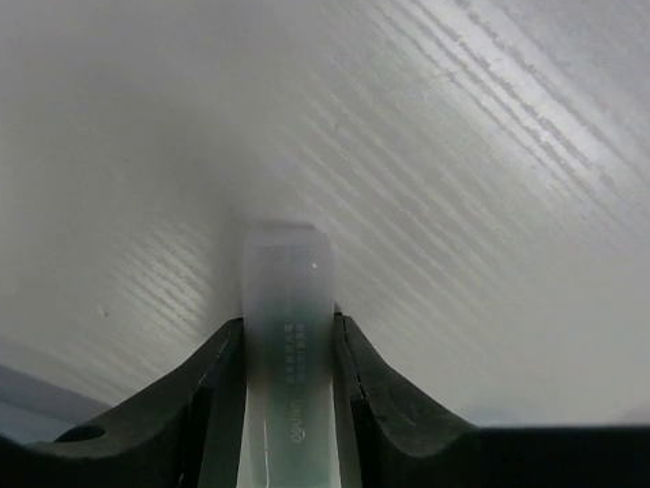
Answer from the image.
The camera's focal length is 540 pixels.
How far is the spot at pixel x=220, y=282 from where the picture was taken (centimeters)? Format: JSON
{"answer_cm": 14.5}
i need the depth for the spot at pixel x=643, y=378
[centimeters] Format: JSON
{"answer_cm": 16.4}
Hey, which is nearer the camera, the spot at pixel x=273, y=23 or the spot at pixel x=325, y=326? Format: JSON
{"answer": "spot at pixel x=273, y=23"}
Quick one: depth of the spot at pixel x=510, y=173 (centimeters)? Format: JSON
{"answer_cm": 13.9}
i need the depth for the spot at pixel x=251, y=190
[centimeters] Format: JSON
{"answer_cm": 13.6}
Tell me how far into the scene the spot at pixel x=368, y=297 sits, measured from the camera. [centimeters] Format: JSON
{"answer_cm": 14.9}
How far would I have to move to get from the spot at pixel x=643, y=378 to the spot at pixel x=510, y=173 in a straight line (centimeters)? Format: JSON
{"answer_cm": 8.1}
